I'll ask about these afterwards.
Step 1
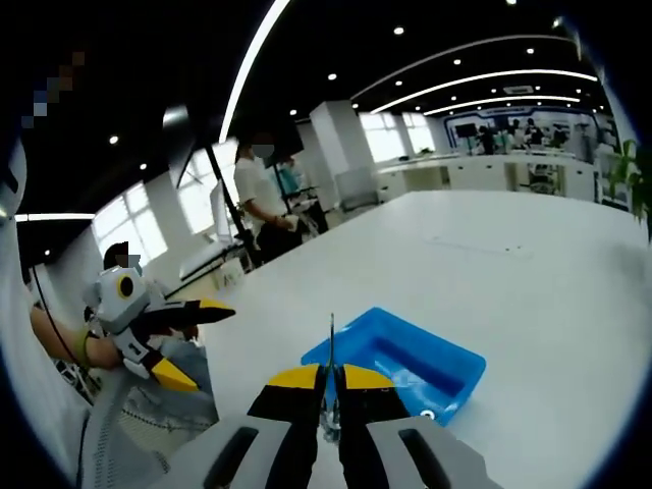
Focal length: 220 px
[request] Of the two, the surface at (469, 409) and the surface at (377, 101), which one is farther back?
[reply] The surface at (377, 101).
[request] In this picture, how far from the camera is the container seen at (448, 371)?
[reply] 0.18 meters.
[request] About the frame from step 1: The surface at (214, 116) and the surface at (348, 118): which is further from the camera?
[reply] The surface at (348, 118).
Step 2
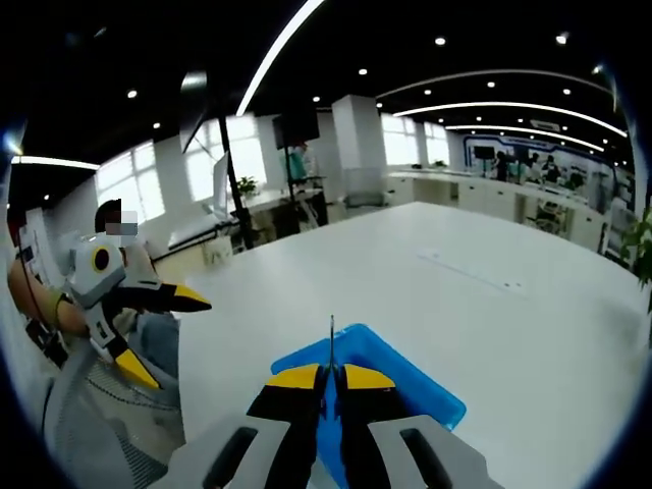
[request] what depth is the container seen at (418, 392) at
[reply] 0.17 meters.
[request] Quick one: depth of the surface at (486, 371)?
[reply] 0.19 meters.
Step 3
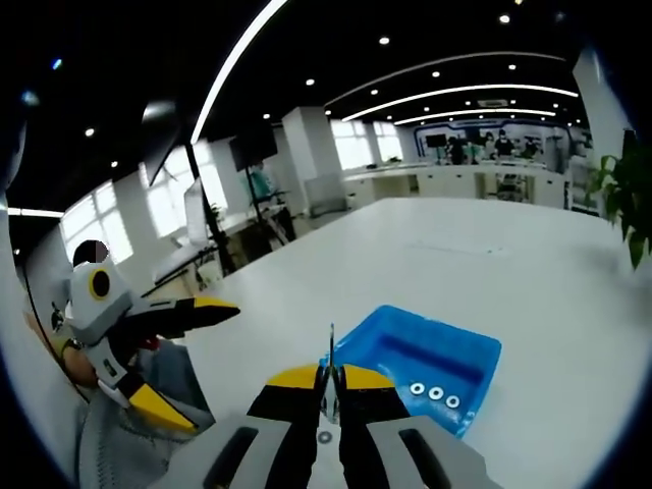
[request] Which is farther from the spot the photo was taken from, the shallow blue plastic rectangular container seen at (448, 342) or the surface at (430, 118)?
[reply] The surface at (430, 118).
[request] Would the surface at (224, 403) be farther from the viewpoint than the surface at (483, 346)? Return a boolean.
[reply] True
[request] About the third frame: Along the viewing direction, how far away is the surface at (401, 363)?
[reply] 0.24 meters.
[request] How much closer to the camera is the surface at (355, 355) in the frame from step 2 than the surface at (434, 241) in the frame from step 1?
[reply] 0.24 meters.
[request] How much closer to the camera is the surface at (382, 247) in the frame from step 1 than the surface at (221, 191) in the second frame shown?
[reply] 0.15 meters.
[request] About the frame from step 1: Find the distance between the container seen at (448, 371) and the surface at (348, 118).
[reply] 4.45 meters.
